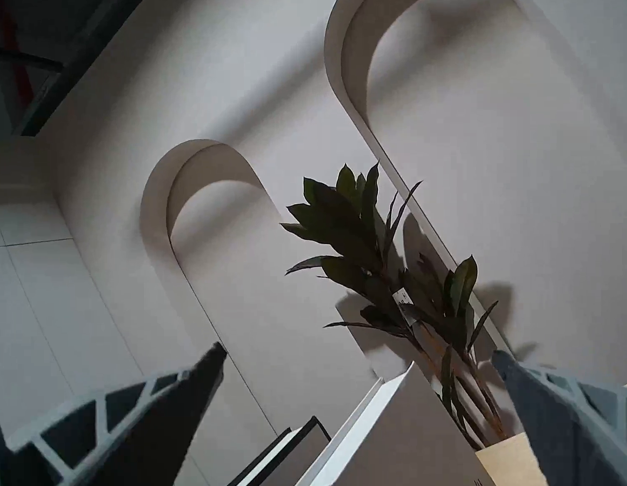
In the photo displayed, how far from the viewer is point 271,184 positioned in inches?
70.64

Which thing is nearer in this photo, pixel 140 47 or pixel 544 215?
pixel 544 215

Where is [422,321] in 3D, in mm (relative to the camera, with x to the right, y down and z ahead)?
(386, 283, 1416)

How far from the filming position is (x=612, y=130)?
4.263 feet

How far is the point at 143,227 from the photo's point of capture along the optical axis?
7.150 feet

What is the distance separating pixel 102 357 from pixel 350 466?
2.239m

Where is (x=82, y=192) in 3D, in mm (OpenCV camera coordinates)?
(-1324, -289, 2331)

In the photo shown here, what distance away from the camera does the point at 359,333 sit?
5.493 feet

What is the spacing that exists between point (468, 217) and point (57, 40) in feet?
14.234

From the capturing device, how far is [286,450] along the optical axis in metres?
0.346

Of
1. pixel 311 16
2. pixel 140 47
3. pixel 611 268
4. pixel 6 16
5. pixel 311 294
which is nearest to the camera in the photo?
pixel 611 268

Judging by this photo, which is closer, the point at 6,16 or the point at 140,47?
the point at 140,47

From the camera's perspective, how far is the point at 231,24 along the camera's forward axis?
71.80 inches

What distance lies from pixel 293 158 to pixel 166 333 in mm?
1141

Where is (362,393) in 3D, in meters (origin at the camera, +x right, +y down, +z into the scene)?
(0.218, 0.717, 1.877)

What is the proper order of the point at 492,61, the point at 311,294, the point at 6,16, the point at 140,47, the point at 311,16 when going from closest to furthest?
the point at 492,61, the point at 311,16, the point at 311,294, the point at 140,47, the point at 6,16

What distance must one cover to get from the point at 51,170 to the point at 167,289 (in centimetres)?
112.4

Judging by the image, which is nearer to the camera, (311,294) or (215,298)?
(311,294)

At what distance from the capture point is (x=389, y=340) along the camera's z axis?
5.302ft

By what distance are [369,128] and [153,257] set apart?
4.231ft

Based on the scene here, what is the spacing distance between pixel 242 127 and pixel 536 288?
4.717 feet

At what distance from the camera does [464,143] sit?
1.601 meters

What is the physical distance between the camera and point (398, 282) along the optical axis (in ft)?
4.950
